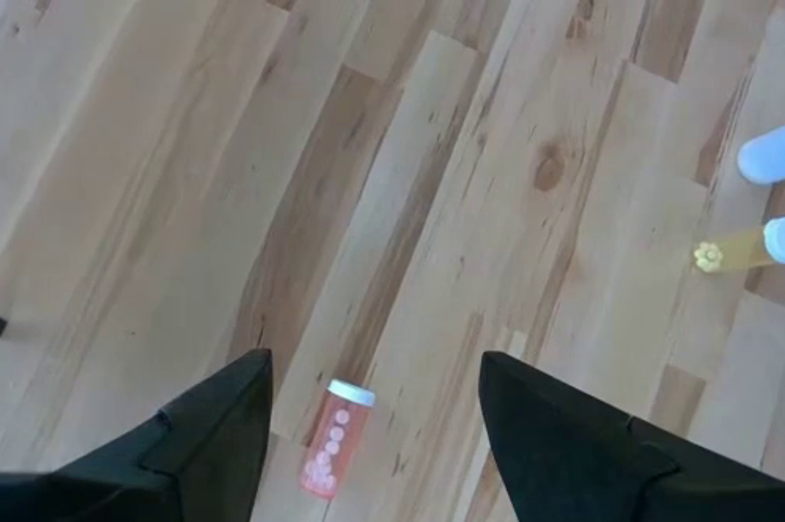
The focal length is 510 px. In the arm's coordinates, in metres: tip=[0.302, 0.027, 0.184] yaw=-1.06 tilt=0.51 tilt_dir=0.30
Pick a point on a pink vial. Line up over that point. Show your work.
Pink vial: pixel (348, 401)
Spot straight below the gripper: (321, 368)
Error right in the picture ~ 0.016 m
Error up in the picture ~ -0.019 m
Picture right, in the arm's axes = (cos(yaw), sin(yaw)) = (cos(-1.06), sin(-1.06)) = (0.489, -0.872)
Picture up, in the arm's axes = (-sin(yaw), cos(yaw)) = (0.872, 0.489)
Move = error right * picture right + error up * picture up = 0.016 * (0.489, -0.872) + (-0.019) * (0.872, 0.489) = (-0.009, -0.023) m
Goal = tip + move = (0.302, 0.027) + (-0.009, -0.023) = (0.293, 0.004) m
Distance to move = sqrt((-0.009)**2 + (-0.023)**2) = 0.025 m
Lined up before the move (within 0.02 m)? 0.025 >= 0.02, so no
